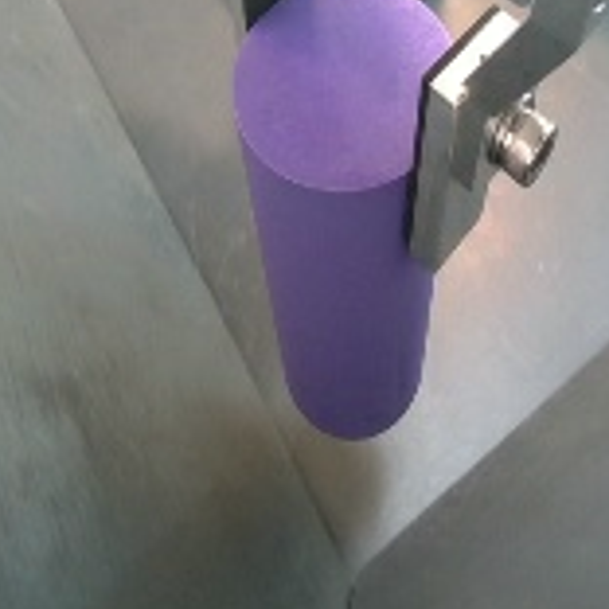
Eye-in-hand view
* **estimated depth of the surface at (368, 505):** 9.6 inches
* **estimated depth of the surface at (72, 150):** 10.8 inches
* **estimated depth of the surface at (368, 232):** 5.0 inches
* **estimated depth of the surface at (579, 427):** 8.9 inches
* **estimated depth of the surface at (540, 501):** 8.0 inches
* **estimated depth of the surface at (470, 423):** 10.1 inches
